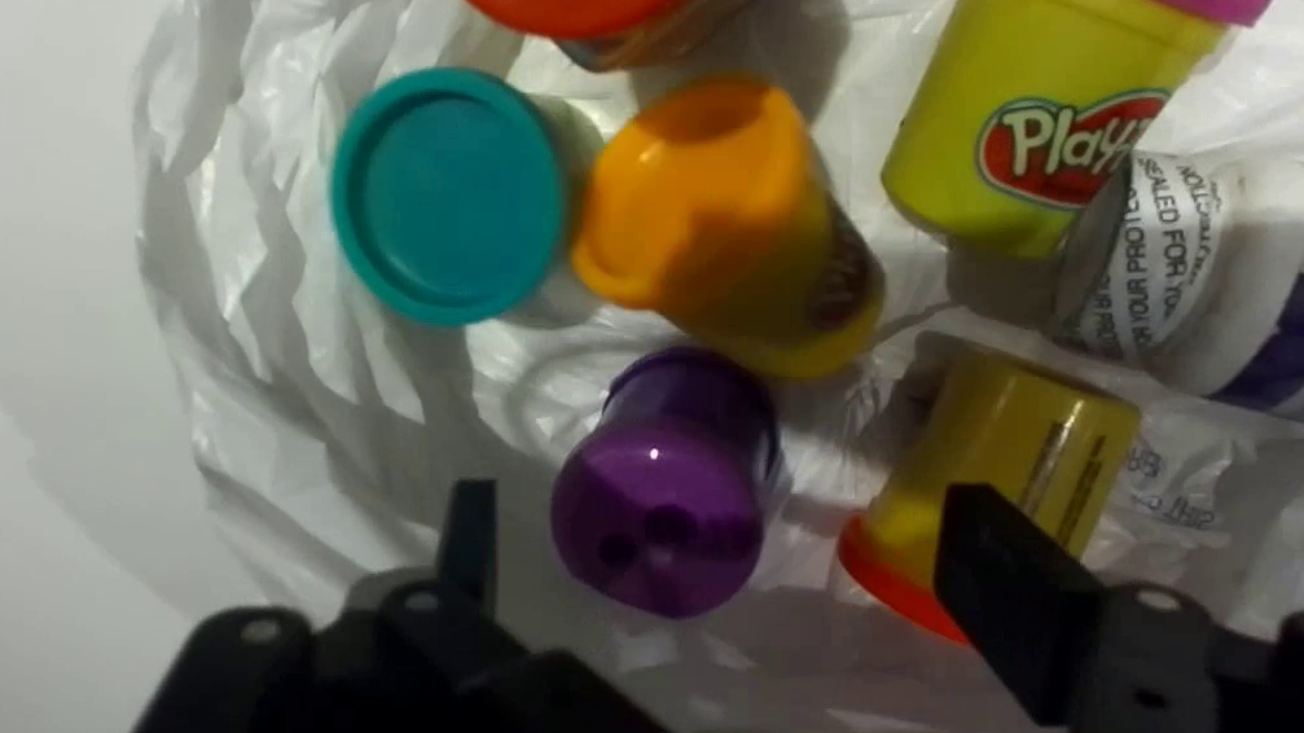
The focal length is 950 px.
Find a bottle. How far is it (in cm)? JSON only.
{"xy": [1217, 255], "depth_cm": 16.8}
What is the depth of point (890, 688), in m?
0.247
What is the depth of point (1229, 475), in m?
0.205
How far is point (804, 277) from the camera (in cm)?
19.2
